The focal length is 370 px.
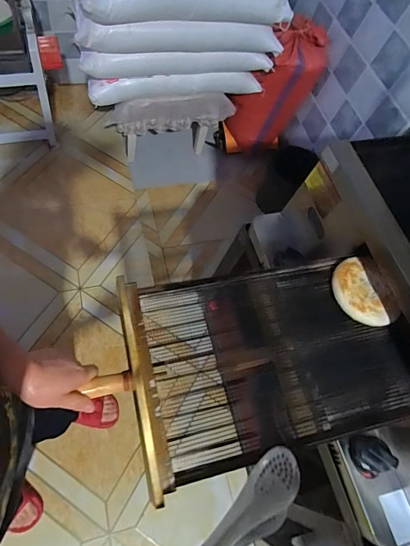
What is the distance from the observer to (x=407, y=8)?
1.230m

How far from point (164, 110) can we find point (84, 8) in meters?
0.526

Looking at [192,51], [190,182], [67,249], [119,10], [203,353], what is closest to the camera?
[203,353]

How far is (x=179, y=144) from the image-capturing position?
1.766 metres

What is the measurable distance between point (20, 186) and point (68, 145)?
0.309 metres

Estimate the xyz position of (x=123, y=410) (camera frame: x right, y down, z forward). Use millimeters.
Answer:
(-278, 446, 1249)

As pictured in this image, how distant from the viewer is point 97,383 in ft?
1.667

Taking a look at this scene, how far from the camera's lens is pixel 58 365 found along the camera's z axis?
46.7cm

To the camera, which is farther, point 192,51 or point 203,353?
point 192,51

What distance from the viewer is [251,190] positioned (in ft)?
5.912

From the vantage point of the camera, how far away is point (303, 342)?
0.645m

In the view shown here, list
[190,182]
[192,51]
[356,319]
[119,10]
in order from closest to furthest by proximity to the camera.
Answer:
[356,319], [119,10], [192,51], [190,182]

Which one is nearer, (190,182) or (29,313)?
(29,313)

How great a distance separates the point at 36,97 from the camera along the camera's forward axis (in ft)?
5.140

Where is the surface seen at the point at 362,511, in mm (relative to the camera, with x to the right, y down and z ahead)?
(254, 389, 694)

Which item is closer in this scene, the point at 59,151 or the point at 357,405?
the point at 357,405

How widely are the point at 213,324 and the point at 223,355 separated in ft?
0.161

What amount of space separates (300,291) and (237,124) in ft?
4.299

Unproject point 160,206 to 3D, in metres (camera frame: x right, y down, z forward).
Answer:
(-0.217, -0.320, 1.684)

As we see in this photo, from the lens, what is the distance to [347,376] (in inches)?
25.08

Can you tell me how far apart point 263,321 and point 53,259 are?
103.6 centimetres

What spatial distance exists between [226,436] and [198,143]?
4.890ft

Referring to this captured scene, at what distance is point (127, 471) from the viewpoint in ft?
3.927
